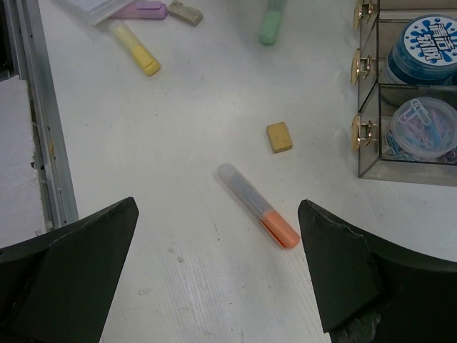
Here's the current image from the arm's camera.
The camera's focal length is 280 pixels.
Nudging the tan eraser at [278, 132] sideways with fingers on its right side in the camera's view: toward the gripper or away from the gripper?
toward the gripper
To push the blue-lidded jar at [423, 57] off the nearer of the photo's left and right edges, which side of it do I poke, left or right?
left
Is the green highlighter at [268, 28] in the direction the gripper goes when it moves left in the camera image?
no
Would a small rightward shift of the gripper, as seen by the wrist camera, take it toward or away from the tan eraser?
toward
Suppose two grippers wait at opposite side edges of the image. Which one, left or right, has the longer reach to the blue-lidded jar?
left
